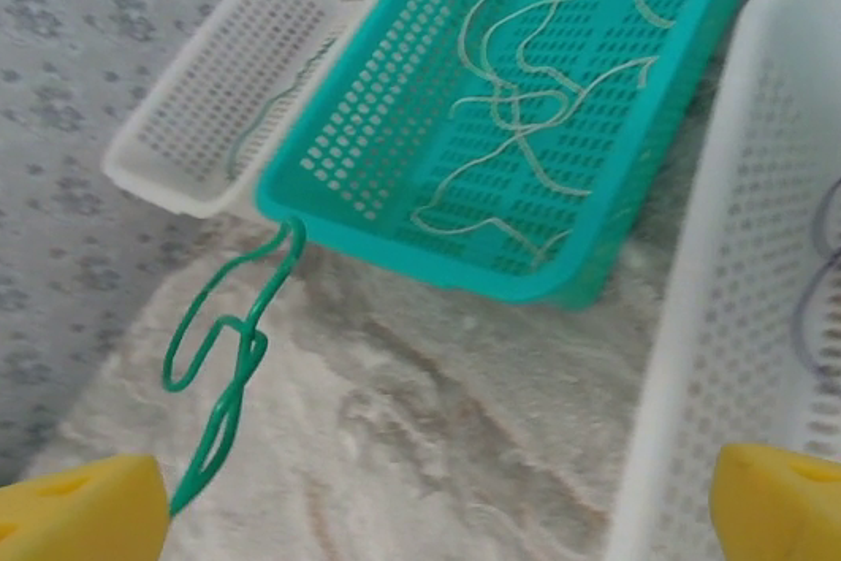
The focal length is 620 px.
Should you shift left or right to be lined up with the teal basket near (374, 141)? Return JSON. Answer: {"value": "left"}
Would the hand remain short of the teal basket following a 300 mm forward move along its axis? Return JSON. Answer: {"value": true}
